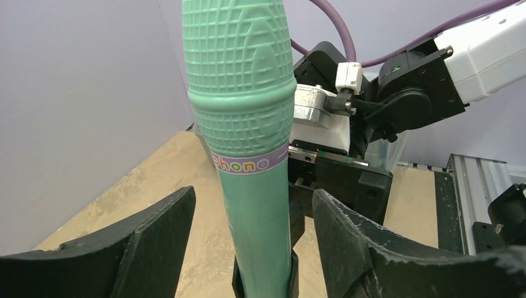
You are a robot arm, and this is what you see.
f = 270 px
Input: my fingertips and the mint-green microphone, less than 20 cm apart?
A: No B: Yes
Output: B
